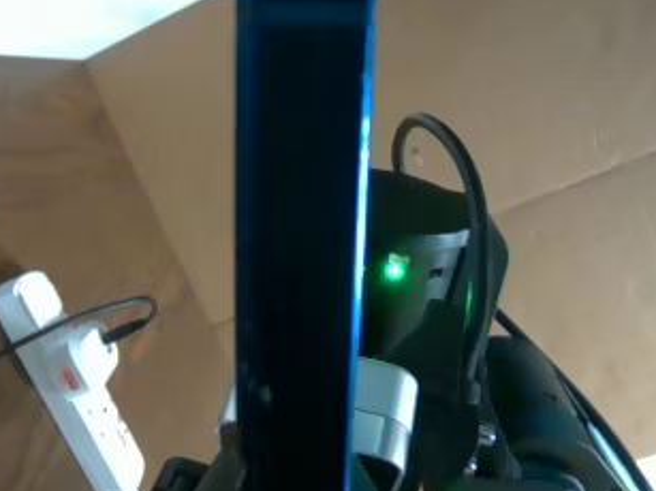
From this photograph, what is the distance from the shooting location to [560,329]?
95.0cm

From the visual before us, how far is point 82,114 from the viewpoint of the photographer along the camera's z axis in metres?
0.868

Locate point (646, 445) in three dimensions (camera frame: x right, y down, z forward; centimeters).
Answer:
(43.6, 27.5, 97.6)

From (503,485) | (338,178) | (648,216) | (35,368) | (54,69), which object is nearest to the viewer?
(338,178)

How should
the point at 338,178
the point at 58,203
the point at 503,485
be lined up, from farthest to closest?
the point at 58,203 > the point at 503,485 > the point at 338,178

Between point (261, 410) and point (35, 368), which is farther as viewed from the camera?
point (35, 368)

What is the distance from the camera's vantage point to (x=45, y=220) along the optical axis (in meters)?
0.677

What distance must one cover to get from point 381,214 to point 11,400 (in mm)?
408

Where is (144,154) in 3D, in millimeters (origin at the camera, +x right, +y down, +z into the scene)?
(-260, -128, 966)

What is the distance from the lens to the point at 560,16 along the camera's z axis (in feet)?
2.816

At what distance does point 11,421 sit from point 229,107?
55.1 centimetres

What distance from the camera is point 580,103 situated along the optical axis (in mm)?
882

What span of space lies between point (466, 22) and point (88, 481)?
674mm

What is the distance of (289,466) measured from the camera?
61 mm

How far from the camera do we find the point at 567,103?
88.3 centimetres

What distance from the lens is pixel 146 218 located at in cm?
94.1

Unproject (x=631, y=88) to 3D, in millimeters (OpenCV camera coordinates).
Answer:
(372, -194, 871)

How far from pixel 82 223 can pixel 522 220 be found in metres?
0.549

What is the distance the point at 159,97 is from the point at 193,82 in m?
0.053

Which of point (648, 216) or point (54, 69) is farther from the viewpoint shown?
point (648, 216)

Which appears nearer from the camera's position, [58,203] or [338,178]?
[338,178]

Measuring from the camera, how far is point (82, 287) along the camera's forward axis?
2.284 ft

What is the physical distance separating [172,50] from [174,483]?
818mm
